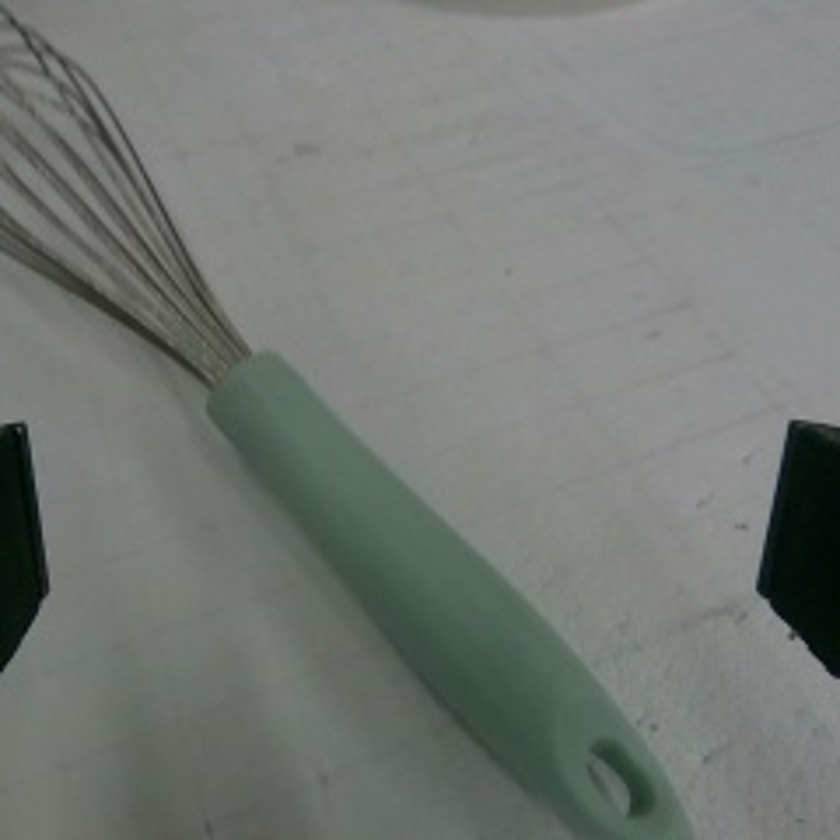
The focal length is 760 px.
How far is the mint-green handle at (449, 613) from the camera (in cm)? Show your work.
Real span ≈ 2.3 cm
Edges: (407, 656), (491, 572)
Span in pixels = √((491 - 407)² + (656 - 572)²) = 119 px
Distance from the camera = focal length · real span / span in pixels = 760 · 2.3 / 119 = 14.7 cm
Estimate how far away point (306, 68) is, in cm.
28.8
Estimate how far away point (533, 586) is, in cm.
17.0
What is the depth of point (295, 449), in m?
0.165
